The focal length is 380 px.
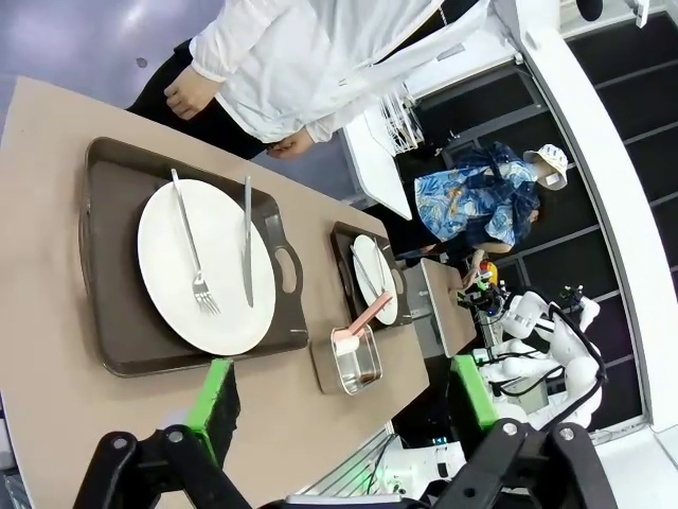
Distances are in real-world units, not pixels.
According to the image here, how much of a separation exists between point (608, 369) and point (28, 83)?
5001mm

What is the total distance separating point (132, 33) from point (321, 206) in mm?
1554

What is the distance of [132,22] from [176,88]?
151.7 centimetres

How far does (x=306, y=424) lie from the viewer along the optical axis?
601 millimetres

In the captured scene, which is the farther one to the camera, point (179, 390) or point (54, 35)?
point (54, 35)

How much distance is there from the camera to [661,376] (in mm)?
3023

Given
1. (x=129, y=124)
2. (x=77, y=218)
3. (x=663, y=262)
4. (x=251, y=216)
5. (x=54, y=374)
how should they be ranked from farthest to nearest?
(x=663, y=262), (x=251, y=216), (x=129, y=124), (x=77, y=218), (x=54, y=374)

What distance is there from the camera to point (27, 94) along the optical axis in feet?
1.05

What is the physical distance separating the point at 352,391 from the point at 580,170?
4.49 m

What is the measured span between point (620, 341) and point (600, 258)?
101.6 centimetres

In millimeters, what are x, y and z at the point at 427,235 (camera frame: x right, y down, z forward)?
(490, -135, 2067)

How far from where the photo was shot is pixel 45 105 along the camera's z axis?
344 millimetres

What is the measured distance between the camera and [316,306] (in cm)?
75.7

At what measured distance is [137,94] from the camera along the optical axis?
1495 millimetres

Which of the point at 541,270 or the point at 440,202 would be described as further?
the point at 541,270

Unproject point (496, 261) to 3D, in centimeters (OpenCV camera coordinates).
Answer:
(189.2, 0.9, 434.4)

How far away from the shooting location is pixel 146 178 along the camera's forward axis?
47.6cm

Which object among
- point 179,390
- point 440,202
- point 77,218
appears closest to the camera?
point 77,218

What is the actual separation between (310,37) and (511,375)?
1.91m

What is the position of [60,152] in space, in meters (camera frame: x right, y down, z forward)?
(-0.324, -0.127, 0.357)

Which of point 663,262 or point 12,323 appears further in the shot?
point 663,262

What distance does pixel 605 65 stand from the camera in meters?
3.52

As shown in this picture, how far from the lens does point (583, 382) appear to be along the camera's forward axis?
84.9 cm
